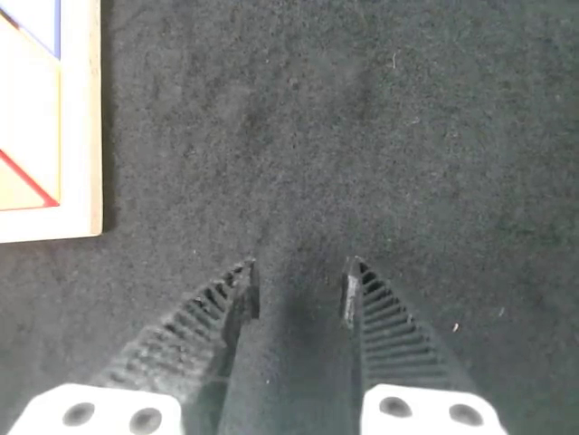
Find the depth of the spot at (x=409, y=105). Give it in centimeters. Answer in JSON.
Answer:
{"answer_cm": 15}
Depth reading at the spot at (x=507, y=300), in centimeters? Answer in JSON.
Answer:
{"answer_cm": 15}
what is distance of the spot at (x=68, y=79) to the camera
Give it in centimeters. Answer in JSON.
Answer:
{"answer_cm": 16}
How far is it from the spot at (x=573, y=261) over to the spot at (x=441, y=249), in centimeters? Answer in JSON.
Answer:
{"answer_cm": 5}
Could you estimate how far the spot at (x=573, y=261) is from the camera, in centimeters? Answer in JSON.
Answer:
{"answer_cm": 15}
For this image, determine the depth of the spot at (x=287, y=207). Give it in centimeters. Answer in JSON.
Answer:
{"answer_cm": 16}
